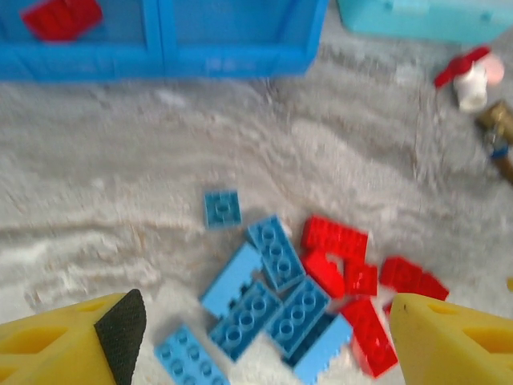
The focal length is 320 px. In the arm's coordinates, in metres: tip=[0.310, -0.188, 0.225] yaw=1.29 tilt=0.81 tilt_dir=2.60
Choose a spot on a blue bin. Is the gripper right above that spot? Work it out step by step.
Blue bin: at (276, 26)
Spot straight below the gripper: (207, 305)
Error right in the picture ≈ 0.067 m
Error up in the picture ≈ 0.321 m
Picture right, in the arm's axes = (cos(yaw), sin(yaw)) = (cos(1.29), sin(1.29)) = (0.277, 0.961)
Picture up, in the arm's axes = (-sin(yaw), cos(yaw)) = (-0.961, 0.277)
Move = error right × picture right + error up × picture up = 0.067 × (0.277, 0.961) + 0.321 × (-0.961, 0.277) = (-0.290, 0.153) m
Goal = tip + move = (0.310, -0.188) + (-0.290, 0.153) = (0.020, -0.035) m
Distance to move = √((-0.290)² + 0.153²) = 0.328 m
Lined up (within 0.02 m)? 0.328 ≥ 0.02, so no
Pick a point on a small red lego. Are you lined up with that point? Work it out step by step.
Small red lego: at (323, 270)
Spot straight below the gripper: (207, 305)
Error right in the picture ≈ 0.104 m
Error up in the picture ≈ 0.030 m
Picture right, in the arm's axes = (cos(yaw), sin(yaw)) = (cos(1.29), sin(1.29)) = (0.277, 0.961)
Picture up, in the arm's axes = (-sin(yaw), cos(yaw)) = (-0.961, 0.277)
Move = error right × picture right + error up × picture up = 0.104 × (0.277, 0.961) + 0.030 × (-0.961, 0.277) = (0.000, 0.108) m
Goal = tip + move = (0.310, -0.188) + (0.000, 0.108) = (0.310, -0.080) m
Distance to move = √(0.000² + 0.108²) = 0.108 m
Lined up (within 0.02 m)? 0.108 ≥ 0.02, so no
